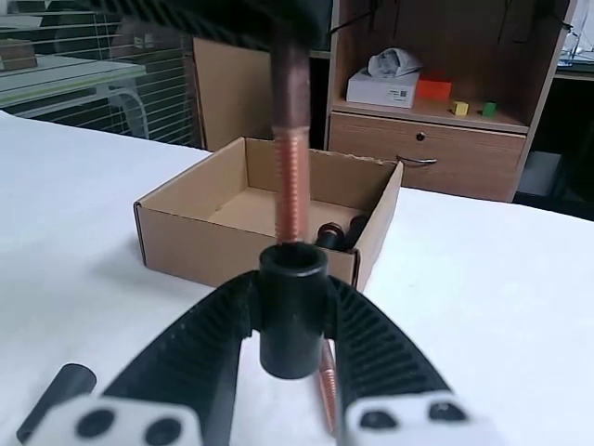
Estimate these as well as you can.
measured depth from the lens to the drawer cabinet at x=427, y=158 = 44.3 in
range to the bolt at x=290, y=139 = 4.2 in
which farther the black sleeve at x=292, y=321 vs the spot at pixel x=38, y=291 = the spot at pixel x=38, y=291
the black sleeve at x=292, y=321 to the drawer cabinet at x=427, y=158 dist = 42.4 in
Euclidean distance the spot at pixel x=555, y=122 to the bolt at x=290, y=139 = 71.7 in
